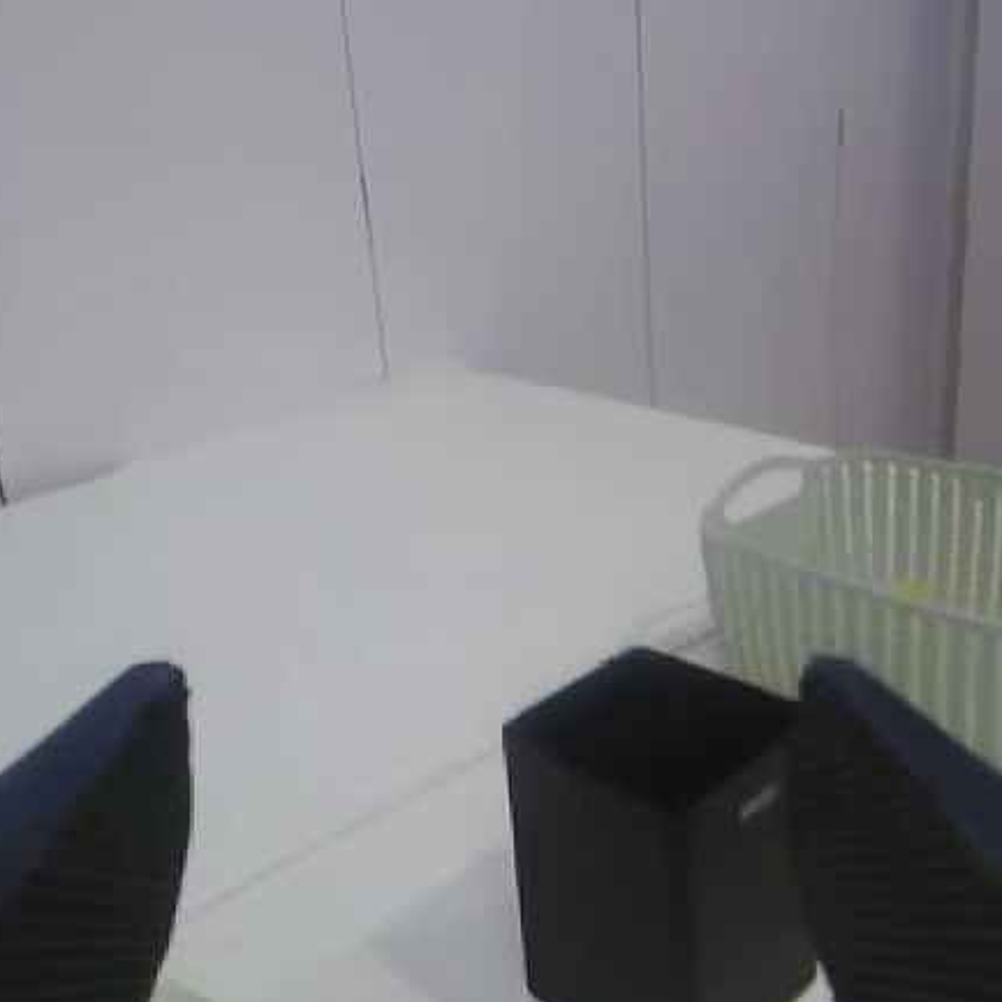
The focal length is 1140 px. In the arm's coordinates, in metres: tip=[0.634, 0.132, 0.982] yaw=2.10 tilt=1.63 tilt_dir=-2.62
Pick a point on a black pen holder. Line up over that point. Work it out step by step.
Black pen holder: pixel (662, 873)
Where the gripper would land: below the image
Offset right in the image ≈ 0.046 m
Offset up in the image ≈ 0.179 m
Image right, in the arm's axes = (cos(yaw), sin(yaw)) = (cos(2.10), sin(2.10)) = (-0.505, 0.863)
Image up, in the arm's axes = (-sin(yaw), cos(yaw)) = (-0.863, -0.505)
Move = offset right · image right + offset up · image up = 0.046 · (-0.505, 0.863) + 0.179 · (-0.863, -0.505) = (-0.178, -0.051) m
Goal = tip + move = (0.634, 0.132) + (-0.178, -0.051) = (0.456, 0.081) m
Distance to move = √((-0.178)² + (-0.051)²) = 0.185 m
Already lined up (within 0.02 m)? 0.185 ≥ 0.02, so no
